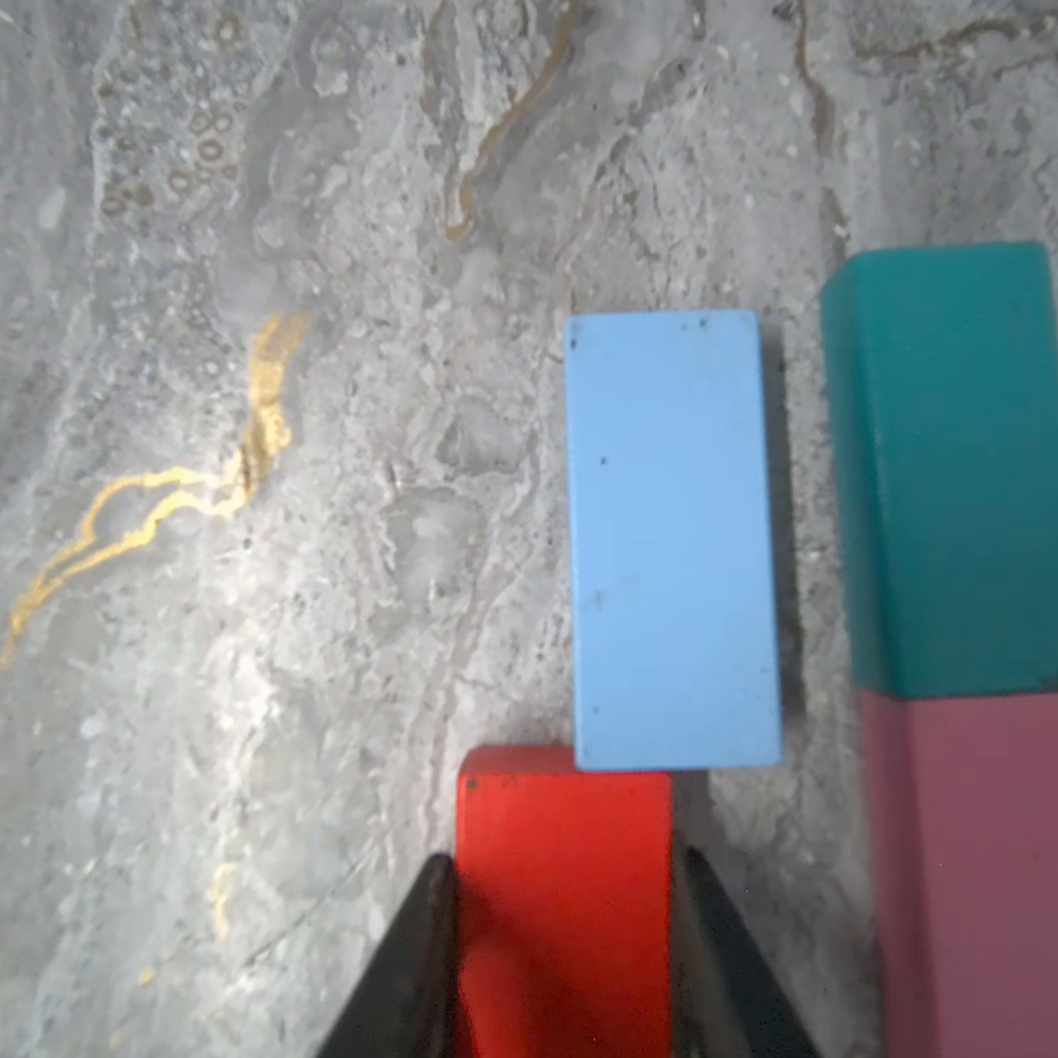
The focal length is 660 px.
What's the minimum gripper opening that fits around the light blue block seen at (673, 562)?
Answer: Around 2.7 centimetres.
